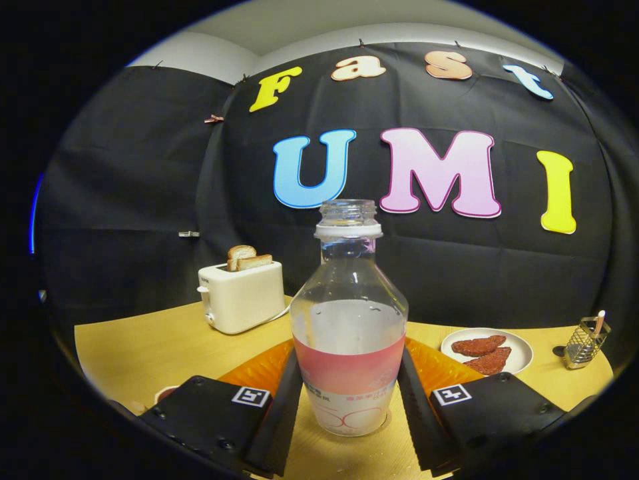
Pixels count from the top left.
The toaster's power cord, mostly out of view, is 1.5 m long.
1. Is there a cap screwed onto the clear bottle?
No, its top is open.
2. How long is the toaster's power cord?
The toaster's power cord is 1.5 m long.
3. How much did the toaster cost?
The photo can't tell.
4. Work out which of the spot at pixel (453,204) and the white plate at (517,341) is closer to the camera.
The white plate at (517,341)
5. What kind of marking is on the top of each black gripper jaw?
Each one has a square black-and-white tag like a printed code marker.
